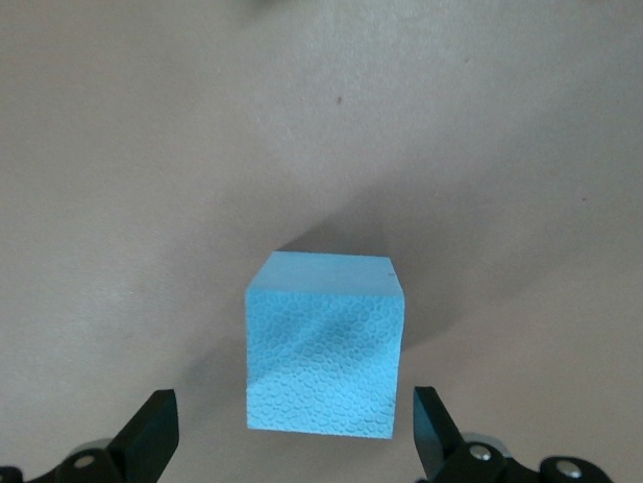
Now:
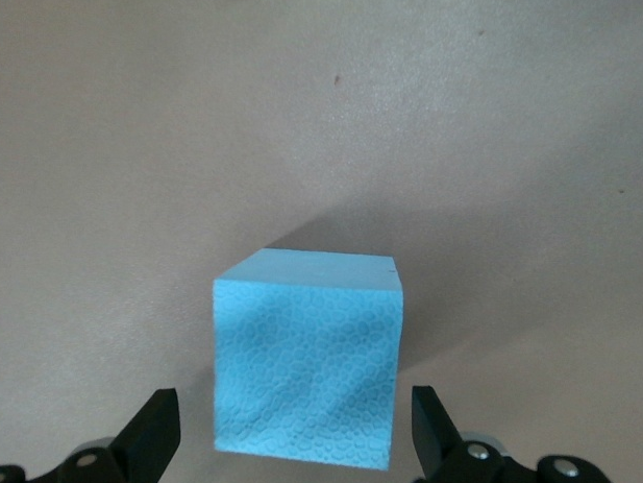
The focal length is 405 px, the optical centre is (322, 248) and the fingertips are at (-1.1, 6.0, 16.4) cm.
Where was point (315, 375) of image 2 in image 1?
[331, 366]
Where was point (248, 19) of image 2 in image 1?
[258, 44]
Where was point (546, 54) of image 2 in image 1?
[523, 80]
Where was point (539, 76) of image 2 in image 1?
[516, 100]
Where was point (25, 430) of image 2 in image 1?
[25, 418]
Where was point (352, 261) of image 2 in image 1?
[356, 263]
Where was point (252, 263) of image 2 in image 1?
[271, 269]
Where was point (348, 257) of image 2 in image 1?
[351, 258]
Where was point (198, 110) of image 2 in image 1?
[212, 126]
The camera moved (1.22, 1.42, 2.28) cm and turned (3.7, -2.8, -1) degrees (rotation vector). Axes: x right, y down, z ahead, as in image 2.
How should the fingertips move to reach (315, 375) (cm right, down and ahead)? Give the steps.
Same point in image 1: (331, 366)
Lens distortion: small
With the camera's turn undone = (331, 366) rotated by (-3.7, 2.8, 1) degrees = (349, 396)
Disparity in x = 349 - 315 = 34 px
Pixels from centre = 349 - 322 = 27 px
Depth = (focal length * move right - pixels from centre * move ahead) / disparity = (405 * 1.22 - 27 * 2.28) / 34 = (494.1 - 61.56) / 34 = 432.54 / 34 = 12.7 cm
Right of the camera = (x - centre x) * depth / focal length = (315 - 322) * 12.7 / 405 = -0.2 cm
Down from the camera = (y - centre y) * depth / focal length = (375 - 248) * 12.7 / 405 = 4.0 cm
From the fingertips = (right, down, depth) - fingertips = (-0.2, 4.0, 12.7) - (-1.1, 6.0, 16.4) = (0.9, -2.0, -3.7) cm
Between the fingers? no
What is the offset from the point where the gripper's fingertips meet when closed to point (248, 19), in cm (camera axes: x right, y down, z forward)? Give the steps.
Same point in image 1: (258, 44)
Lens distortion: small
With the camera's turn undone = (258, 44) rotated by (-3.7, 2.8, 1) degrees = (283, 76)
Disparity in y = 76 - 19 = 57 px
Pixels from centre = 76 - 248 = -172 px
Depth = (focal length * move down - pixels from centre * move ahead) / disparity = (405 * 1.42 - (-172) * 2.28) / 57 = (575.1 - (-392.16)) / 57 = 967.26 / 57 = 17.0 cm
Right of the camera = (x - centre x) * depth / focal length = (248 - 322) * 17.0 / 405 = -3.1 cm
Down from the camera = (y - centre y) * depth / focal length = (19 - 248) * 17.0 / 405 = -9.6 cm
From the fingertips = (right, down, depth) - fingertips = (-3.1, -9.6, 17.0) - (-1.1, 6.0, 16.4) = (-2.0, -15.6, 0.6) cm
Between the fingers? no
